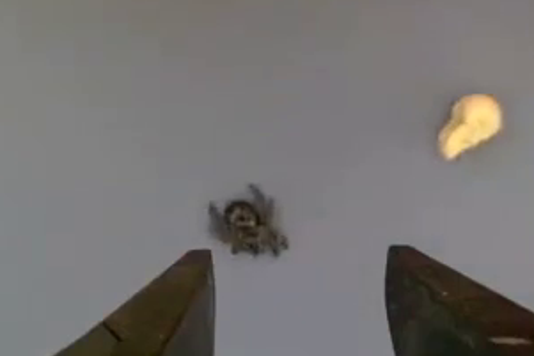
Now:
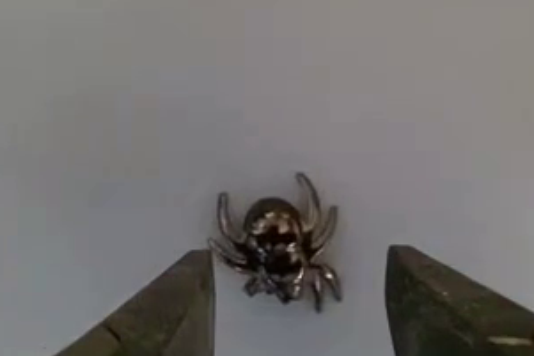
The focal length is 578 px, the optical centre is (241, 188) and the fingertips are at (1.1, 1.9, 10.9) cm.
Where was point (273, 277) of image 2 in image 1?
[245, 240]
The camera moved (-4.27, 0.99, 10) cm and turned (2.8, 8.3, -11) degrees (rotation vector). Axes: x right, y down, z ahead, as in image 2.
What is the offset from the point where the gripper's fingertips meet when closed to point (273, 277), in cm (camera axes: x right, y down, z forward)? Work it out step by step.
Match in image 1: (245, 240)
Lens distortion: small
With the camera's turn undone = (245, 240) rotated by (-2.8, -8.3, 11) degrees = (148, 261)
Parallax in x = 148 − 273 = -125 px
Pixels from centre = 148 − 241 = -93 px
Depth = (focal length × move right − pixels from centre × move ahead) / parallax = (578 × (-4.27) − (-93) × 10) / (-125) = (-2468.06 − (-930)) / (-125) = -1538.06 / (-125) = 12.3 cm
Right of the camera = (x − centre x) × depth / focal length = (273 − 241) × 12.3 / 578 = 0.7 cm
Down from the camera = (y − centre y) × depth / focal length = (277 − 188) × 12.3 / 578 = 1.9 cm
From the fingertips = (right, down, depth) − fingertips = (0.7, 1.9, 12.3) − (1.1, 1.9, 10.9) = (-0.4, 0.0, 1.4) cm
If I closed now, would that point be between the fingertips? maybe
